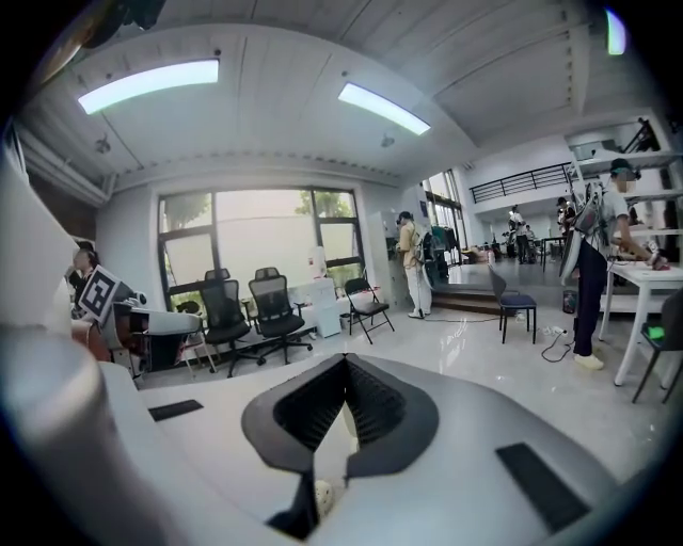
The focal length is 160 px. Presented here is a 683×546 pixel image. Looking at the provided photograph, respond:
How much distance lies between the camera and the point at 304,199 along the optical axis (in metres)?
2.67

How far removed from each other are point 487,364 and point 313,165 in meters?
3.31

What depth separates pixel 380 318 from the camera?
8.542 feet

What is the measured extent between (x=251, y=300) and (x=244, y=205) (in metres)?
1.50

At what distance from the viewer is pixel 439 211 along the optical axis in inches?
170.80

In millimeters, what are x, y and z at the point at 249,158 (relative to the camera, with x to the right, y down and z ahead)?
(-1376, -1678, 1793)

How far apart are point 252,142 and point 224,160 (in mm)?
472

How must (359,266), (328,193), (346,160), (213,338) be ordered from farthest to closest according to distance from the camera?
(359,266) → (328,193) → (346,160) → (213,338)

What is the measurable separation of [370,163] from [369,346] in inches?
119.74

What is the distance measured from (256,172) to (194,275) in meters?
1.75

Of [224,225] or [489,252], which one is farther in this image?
[489,252]

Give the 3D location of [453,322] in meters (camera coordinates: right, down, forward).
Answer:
(1.453, 0.630, 1.927)

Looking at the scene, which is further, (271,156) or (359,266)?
(359,266)

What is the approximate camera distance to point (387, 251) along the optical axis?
8.728ft

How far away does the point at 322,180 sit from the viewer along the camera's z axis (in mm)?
2546

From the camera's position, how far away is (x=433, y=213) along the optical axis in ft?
13.78

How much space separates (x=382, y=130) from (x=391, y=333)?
280.0 cm

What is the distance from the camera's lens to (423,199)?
3.77 m

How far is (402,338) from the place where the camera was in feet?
6.09

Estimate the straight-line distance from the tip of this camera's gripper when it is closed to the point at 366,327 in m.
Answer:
2.38

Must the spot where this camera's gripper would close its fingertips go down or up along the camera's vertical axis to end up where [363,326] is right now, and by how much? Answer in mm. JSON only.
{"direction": "down", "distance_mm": 576}

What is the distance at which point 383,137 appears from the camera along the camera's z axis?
6.270 feet

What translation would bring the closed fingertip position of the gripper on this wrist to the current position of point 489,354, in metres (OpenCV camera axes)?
(1.310, 0.661, 0.992)

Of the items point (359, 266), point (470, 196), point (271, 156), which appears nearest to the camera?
point (271, 156)

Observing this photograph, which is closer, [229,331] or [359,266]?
[229,331]

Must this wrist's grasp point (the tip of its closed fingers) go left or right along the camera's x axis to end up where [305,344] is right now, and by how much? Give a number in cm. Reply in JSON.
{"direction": "left", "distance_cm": 49.5}

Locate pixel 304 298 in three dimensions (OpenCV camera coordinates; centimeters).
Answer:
(-72.1, 38.0, 275.1)
